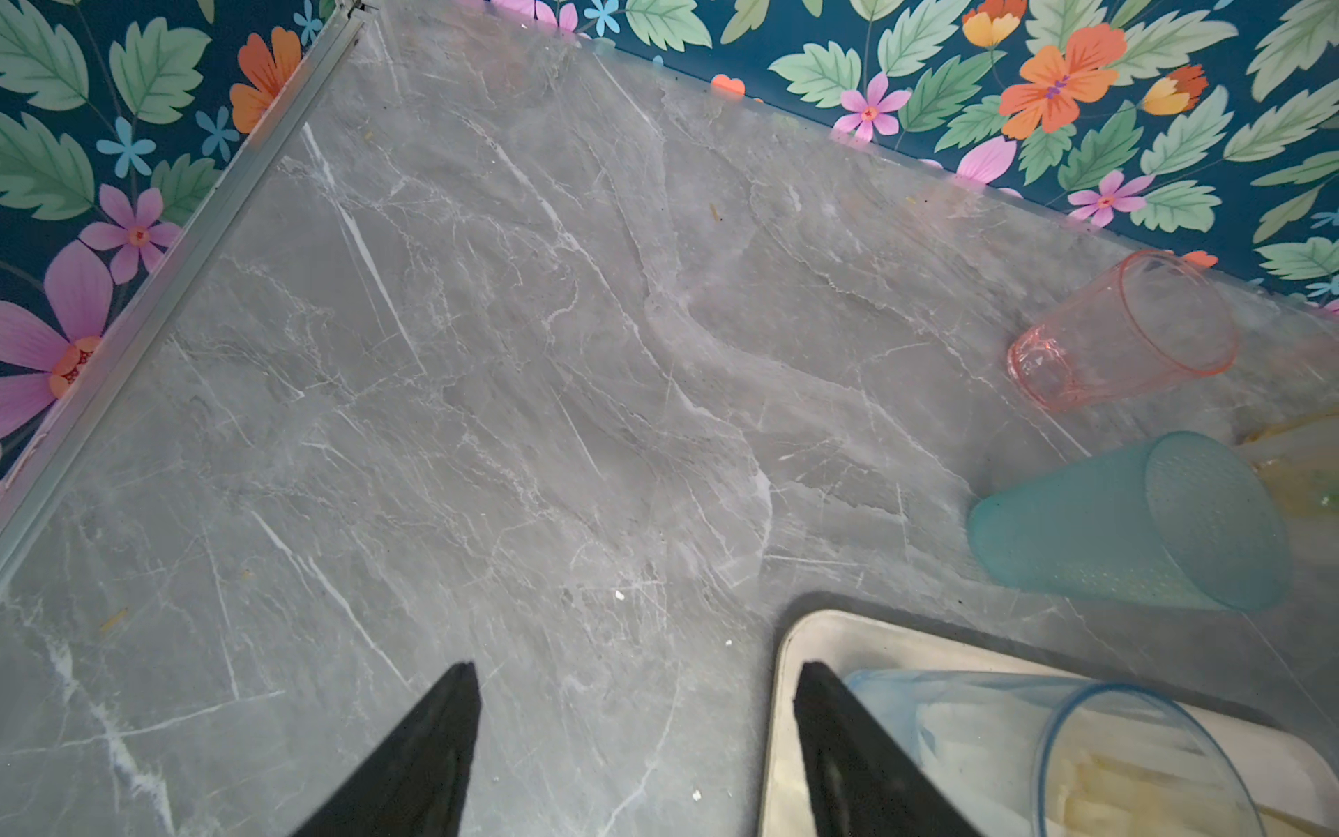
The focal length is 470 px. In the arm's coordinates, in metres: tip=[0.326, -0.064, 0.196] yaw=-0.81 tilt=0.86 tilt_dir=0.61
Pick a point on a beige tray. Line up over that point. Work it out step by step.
Beige tray: pixel (886, 646)
Where the gripper would land: (582, 650)
Offset right in the picture ≈ 0.187 m
Offset up in the picture ≈ -0.002 m
Picture right, in the arm's axes = (cos(yaw), sin(yaw)) = (cos(-0.81), sin(-0.81)) = (0.689, -0.724)
Picture up, in the arm's axes = (-sin(yaw), cos(yaw)) = (0.724, 0.689)
Move = offset right × picture right + offset up × picture up = 0.187 × (0.689, -0.724) + (-0.002) × (0.724, 0.689) = (0.127, -0.137) m
Goal = tip + move = (0.326, -0.064) + (0.127, -0.137) = (0.453, -0.201) m
Distance to move = √(0.127² + (-0.137)²) = 0.187 m
Lined up before the move (within 0.02 m)? 0.187 ≥ 0.02, so no
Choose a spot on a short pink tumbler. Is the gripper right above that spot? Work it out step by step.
Short pink tumbler: pixel (1141, 335)
Where the gripper would land: (582, 650)
Offset right in the picture ≈ 0.324 m
Offset up in the picture ≈ 0.161 m
Picture right, in the arm's axes = (cos(yaw), sin(yaw)) = (cos(-0.81), sin(-0.81)) = (0.689, -0.724)
Picture up, in the arm's axes = (-sin(yaw), cos(yaw)) = (0.724, 0.689)
Move = offset right × picture right + offset up × picture up = 0.324 × (0.689, -0.724) + 0.161 × (0.724, 0.689) = (0.340, -0.124) m
Goal = tip + move = (0.326, -0.064) + (0.340, -0.124) = (0.666, -0.188) m
Distance to move = √(0.340² + (-0.124)²) = 0.362 m
Lined up (within 0.02 m)? 0.362 ≥ 0.02, so no
